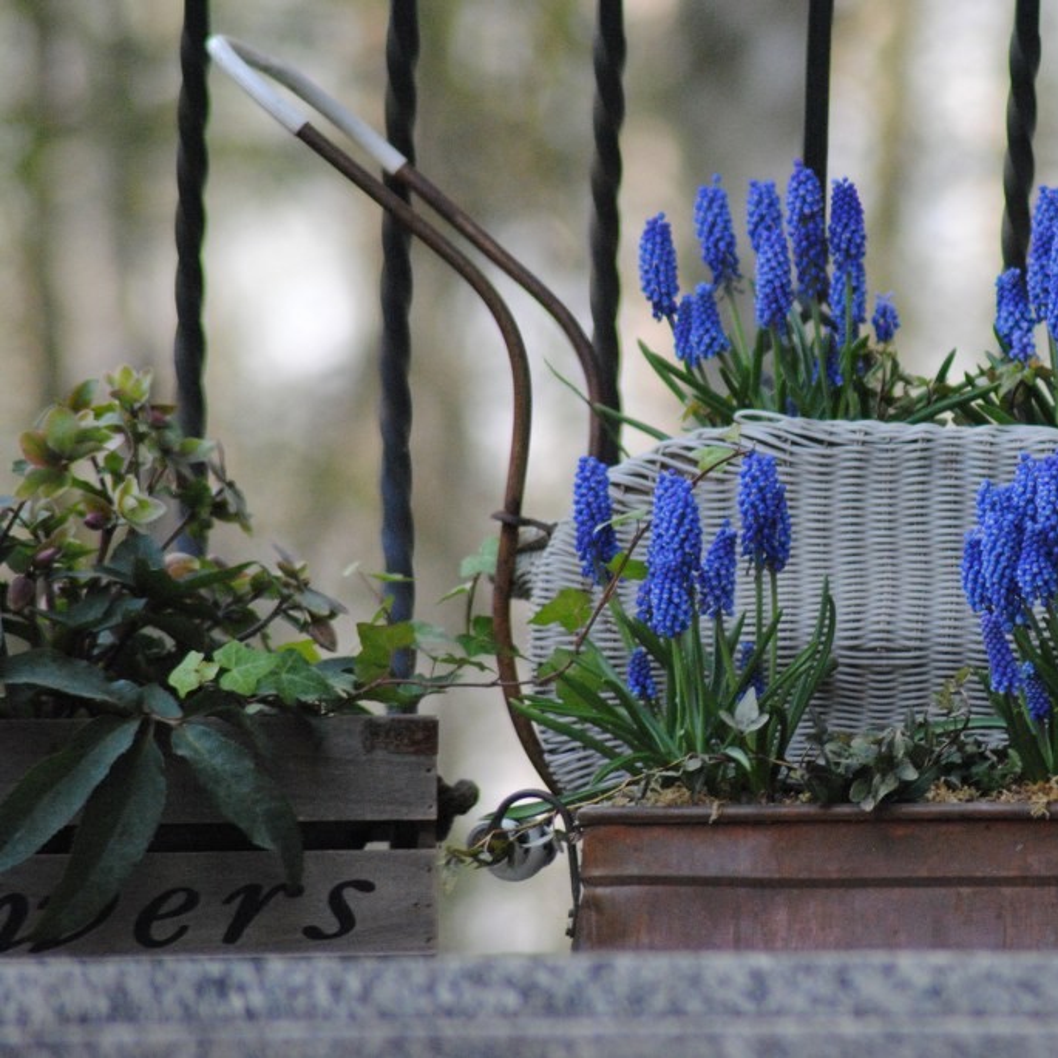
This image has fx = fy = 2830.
[INFO] measured depth of the copper planter pot seen at (973, 878): 1.2m.
[INFO] viewer distance to the curved metal rod seen at (513, 354): 1.5m.
[INFO] the white wicker basket seen at (929, 515) depth (from camera): 1.3m.
[INFO] the curved metal rod seen at (513, 354) → the white wicker basket seen at (929, 515) length: 0.3m.
[INFO] point-to-point distance pixel (621, 895)–pixel (74, 416): 0.4m.
